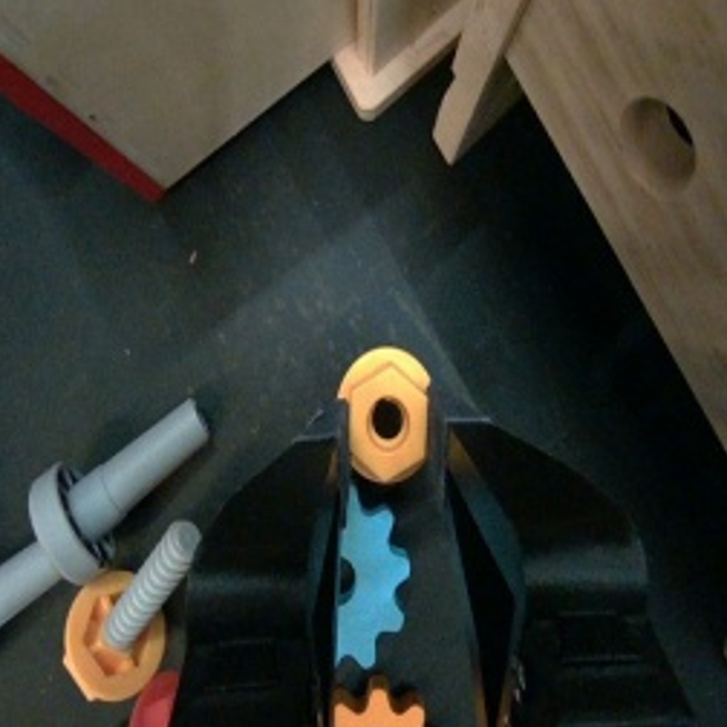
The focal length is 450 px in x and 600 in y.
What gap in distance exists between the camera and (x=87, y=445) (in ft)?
0.48

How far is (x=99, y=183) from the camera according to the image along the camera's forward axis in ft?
0.50

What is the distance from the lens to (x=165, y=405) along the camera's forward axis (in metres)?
0.15

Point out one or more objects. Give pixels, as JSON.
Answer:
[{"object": "orange nut", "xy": [379, 419]}, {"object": "grey bolt", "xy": [116, 483]}, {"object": "orange bolt", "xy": [82, 647]}]

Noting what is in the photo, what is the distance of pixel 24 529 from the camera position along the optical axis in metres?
0.14

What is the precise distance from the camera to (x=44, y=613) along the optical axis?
143mm

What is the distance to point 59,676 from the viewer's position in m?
0.14
